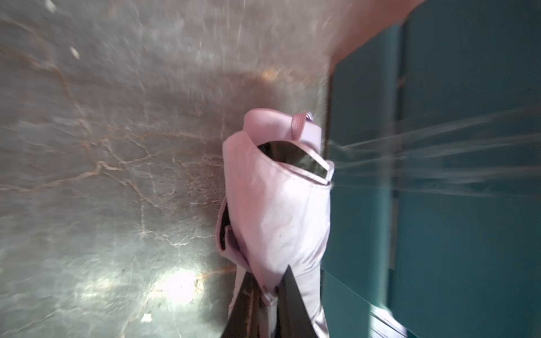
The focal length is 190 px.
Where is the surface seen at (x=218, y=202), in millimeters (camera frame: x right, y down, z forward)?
(-43, 28, 163)

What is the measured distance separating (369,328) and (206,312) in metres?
0.128

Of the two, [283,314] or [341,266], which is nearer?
[283,314]

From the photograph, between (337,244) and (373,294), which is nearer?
(373,294)

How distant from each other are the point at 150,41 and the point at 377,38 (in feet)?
0.594

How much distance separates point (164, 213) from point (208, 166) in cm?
4.7

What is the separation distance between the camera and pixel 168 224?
0.147m

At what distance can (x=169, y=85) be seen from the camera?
0.491 ft

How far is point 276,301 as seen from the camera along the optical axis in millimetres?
74

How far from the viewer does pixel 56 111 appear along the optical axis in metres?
0.123

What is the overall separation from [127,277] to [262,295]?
0.391 ft

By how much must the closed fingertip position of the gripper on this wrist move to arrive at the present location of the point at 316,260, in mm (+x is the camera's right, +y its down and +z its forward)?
(24, -6, 1)

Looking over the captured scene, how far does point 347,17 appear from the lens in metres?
0.226

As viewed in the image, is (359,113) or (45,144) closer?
(45,144)

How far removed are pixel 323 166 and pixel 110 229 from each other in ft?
0.491

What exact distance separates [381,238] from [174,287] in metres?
0.161

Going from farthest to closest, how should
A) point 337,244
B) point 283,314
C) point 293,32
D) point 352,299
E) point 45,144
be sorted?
point 293,32 → point 337,244 → point 352,299 → point 45,144 → point 283,314

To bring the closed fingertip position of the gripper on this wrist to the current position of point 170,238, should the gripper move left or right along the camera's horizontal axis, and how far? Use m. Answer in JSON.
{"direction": "left", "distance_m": 0.076}

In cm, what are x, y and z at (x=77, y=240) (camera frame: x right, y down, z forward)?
(-12.7, 4.5, 12.6)

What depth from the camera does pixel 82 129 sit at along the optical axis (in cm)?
12.8

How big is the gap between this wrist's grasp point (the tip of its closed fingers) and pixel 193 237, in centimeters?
8.5

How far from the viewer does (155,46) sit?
0.479 ft

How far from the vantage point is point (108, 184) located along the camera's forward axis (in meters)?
0.133

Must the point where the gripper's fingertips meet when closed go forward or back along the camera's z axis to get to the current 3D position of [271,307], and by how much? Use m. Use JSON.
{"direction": "back", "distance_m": 0.022}

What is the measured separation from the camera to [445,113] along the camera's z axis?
11.0cm

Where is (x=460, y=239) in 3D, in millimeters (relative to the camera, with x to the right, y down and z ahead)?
(100, 35, 99)

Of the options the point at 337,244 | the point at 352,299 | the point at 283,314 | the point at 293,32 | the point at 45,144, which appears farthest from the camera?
the point at 293,32
